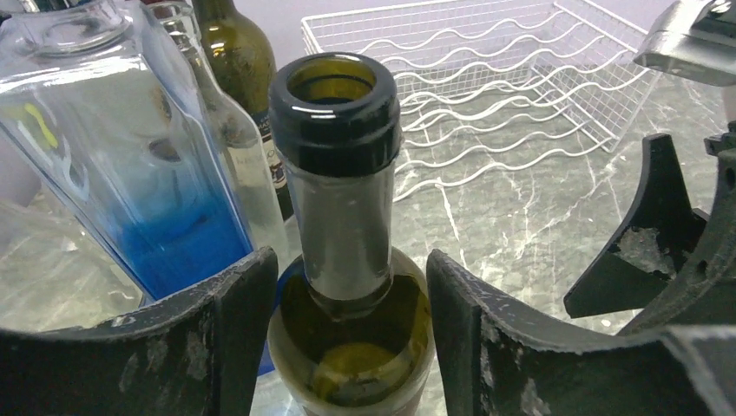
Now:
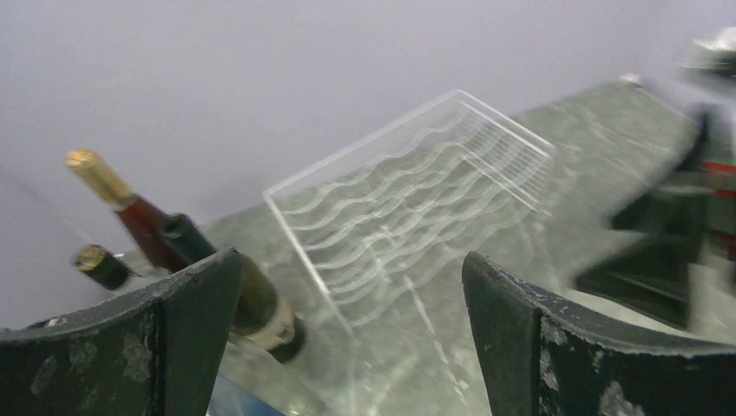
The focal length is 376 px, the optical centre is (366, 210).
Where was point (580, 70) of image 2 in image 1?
hidden
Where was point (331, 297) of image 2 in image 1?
hidden
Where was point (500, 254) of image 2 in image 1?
[556, 180]
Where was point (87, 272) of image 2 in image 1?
out of view
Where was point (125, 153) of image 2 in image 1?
out of view
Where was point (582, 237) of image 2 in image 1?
hidden
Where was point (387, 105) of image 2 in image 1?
out of view
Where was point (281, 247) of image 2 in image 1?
hidden
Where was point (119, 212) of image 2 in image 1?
out of view
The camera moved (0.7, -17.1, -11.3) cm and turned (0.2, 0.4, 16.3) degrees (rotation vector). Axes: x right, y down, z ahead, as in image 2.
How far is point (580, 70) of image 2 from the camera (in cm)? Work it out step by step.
In image 1: hidden, so can't triangulate
Depth by eye ≈ 75.9 cm
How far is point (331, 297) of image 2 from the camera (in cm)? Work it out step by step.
In image 1: hidden, so can't triangulate
Depth by eye ≈ 59.0 cm
